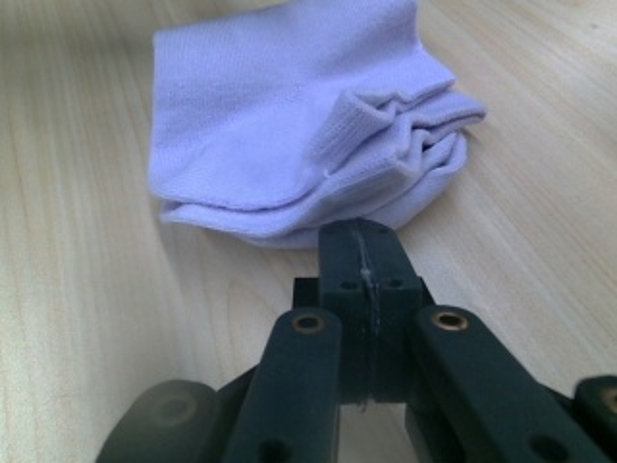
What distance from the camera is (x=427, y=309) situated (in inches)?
2.76

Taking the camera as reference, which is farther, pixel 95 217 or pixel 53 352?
pixel 95 217

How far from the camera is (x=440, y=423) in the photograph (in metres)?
0.063

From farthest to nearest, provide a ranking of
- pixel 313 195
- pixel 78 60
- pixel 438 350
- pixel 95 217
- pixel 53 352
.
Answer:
pixel 78 60 > pixel 95 217 > pixel 53 352 > pixel 313 195 > pixel 438 350

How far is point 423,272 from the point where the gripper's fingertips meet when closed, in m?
0.021

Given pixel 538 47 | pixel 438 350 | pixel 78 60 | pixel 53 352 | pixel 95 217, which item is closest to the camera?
pixel 438 350

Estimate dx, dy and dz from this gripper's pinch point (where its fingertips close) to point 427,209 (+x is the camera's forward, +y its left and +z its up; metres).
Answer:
(0.012, -0.025, 0.013)

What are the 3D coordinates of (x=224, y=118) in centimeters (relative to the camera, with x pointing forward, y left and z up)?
(12.0, 2.4, 3.2)

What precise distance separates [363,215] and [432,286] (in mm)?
31

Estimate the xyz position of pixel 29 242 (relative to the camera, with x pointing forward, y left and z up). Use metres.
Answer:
(0.134, 0.088, -0.003)

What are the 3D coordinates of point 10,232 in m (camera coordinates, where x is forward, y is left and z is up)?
(0.137, 0.097, 0.000)

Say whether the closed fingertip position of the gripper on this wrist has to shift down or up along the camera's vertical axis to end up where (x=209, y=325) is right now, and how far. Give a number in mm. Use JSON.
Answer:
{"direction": "down", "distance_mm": 19}

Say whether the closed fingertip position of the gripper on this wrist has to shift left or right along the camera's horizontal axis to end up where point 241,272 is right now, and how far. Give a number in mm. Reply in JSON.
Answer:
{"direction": "left", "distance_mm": 30}

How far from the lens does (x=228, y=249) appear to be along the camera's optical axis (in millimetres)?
124

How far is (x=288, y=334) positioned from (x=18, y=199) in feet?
0.415

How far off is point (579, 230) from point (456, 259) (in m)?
0.036

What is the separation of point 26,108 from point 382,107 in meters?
0.149

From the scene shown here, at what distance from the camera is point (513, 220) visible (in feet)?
0.390

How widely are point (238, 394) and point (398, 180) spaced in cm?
5.4

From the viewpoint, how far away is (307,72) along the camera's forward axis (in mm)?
127

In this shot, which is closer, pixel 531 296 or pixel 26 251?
pixel 531 296

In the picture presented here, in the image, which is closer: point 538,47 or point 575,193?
point 575,193

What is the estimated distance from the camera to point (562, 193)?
0.401ft

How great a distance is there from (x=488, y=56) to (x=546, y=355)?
0.112m

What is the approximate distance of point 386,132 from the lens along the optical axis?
0.312 feet

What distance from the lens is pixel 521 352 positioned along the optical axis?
0.100 metres

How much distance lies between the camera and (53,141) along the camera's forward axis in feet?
0.515
